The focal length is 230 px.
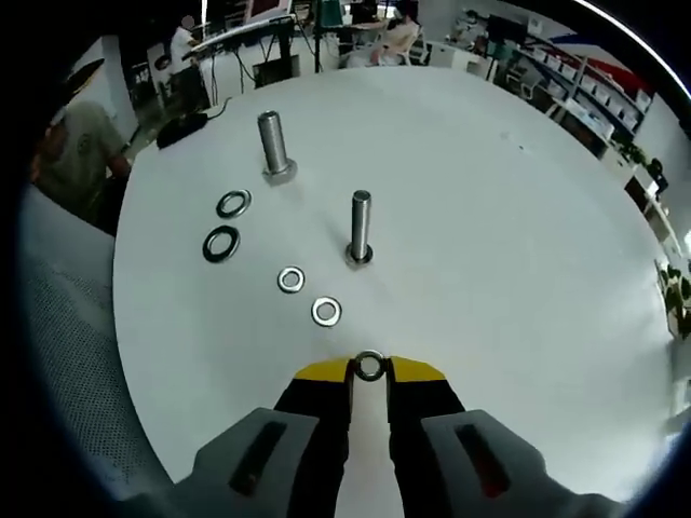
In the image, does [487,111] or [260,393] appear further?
[487,111]

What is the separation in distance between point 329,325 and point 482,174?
230mm

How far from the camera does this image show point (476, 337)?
0.436ft

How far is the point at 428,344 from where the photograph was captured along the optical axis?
0.130 metres

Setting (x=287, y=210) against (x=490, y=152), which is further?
(x=490, y=152)

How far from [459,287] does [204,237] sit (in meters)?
0.210

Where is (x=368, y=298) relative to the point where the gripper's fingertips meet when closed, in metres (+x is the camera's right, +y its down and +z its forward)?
(-0.008, -0.028, 0.017)

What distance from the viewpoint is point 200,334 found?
121 millimetres

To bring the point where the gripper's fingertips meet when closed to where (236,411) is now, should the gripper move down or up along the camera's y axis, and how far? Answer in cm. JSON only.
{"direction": "down", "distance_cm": 4.0}

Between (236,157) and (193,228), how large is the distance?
109 millimetres

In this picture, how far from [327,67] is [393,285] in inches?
88.27

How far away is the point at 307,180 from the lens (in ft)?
0.654

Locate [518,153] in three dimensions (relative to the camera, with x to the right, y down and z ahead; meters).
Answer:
(0.251, -0.165, 0.275)

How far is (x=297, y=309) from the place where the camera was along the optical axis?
138mm

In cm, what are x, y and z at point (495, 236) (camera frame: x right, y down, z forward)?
(11.8, -1.7, 17.9)

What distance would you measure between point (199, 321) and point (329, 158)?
194 mm

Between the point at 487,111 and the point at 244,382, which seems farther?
the point at 487,111

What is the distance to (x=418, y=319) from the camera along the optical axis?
0.139 metres

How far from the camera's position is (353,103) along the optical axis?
30.9cm

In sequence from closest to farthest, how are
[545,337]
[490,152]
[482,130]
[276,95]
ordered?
[545,337] < [490,152] < [482,130] < [276,95]

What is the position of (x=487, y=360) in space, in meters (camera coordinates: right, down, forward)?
(0.083, 0.070, 0.124)

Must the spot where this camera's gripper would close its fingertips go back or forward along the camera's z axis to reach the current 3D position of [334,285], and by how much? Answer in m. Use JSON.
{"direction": "forward", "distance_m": 0.020}

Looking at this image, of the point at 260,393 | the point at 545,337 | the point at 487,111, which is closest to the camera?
the point at 260,393

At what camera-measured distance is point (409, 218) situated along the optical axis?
0.181 m

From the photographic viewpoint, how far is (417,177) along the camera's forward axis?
0.211 metres

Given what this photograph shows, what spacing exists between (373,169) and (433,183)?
2.40 inches

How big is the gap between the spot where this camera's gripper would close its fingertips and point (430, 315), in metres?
0.039
